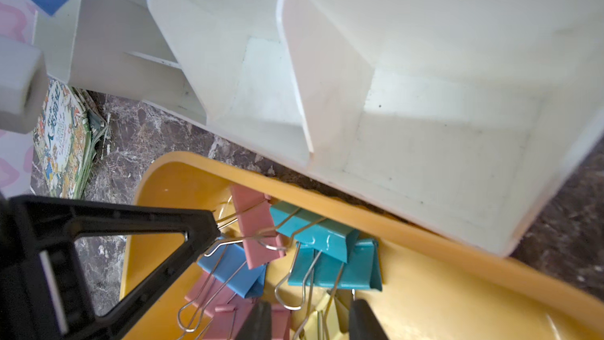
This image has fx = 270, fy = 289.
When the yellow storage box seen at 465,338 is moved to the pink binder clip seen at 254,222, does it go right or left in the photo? Left
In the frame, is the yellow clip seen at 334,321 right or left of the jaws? Right
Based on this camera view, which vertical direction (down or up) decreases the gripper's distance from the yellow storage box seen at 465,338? Down
